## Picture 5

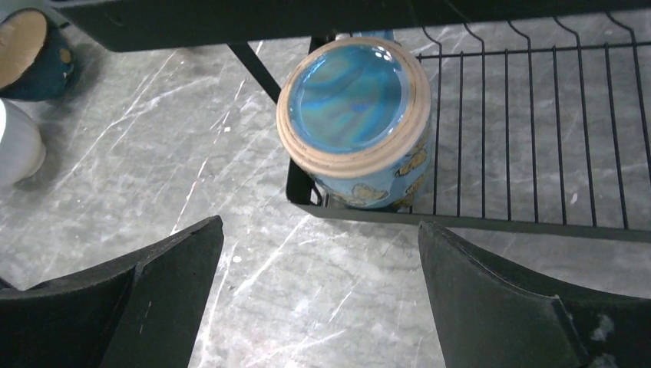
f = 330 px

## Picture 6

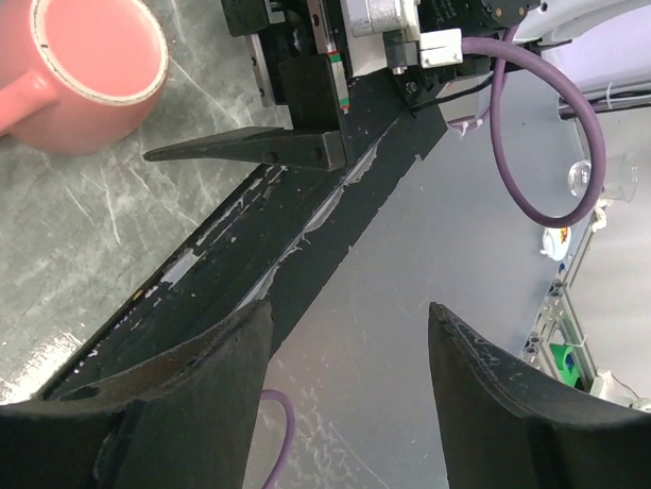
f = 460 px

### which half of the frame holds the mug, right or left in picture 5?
left

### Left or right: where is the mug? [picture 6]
left

